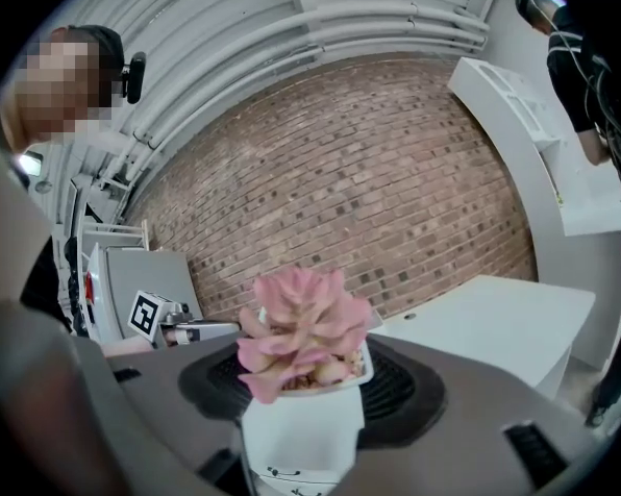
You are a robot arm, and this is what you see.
Which is farther out, the surface at <245, 203> or the surface at <187, 326>? Tell me briefly.
=> Farther: the surface at <245, 203>
How much farther off is the surface at <389, 253> than the surface at <258, 358>? A rough figure will do. Tell me briefly.
=> My estimate is 25 inches.
Could you tell me how far apart the surface at <320, 375> and the surface at <435, 329> really are? A rough figure will do. Tell me briefly.
=> About 24 inches, straight-line.
Judging by depth only, is the surface at <435, 329> nearer to the viewer than the surface at <382, 120>? (Y/N)
=> Y
How far would I have to move to get from the surface at <382, 120> to the surface at <389, 253> in a straight line? A rough figure will do. Tell me briefly.
=> Around 31 inches, point to point.
Guess how far the surface at <320, 375> is from the lens. A rough figure will do. Tell me briefly.
=> Depth: 3 inches.
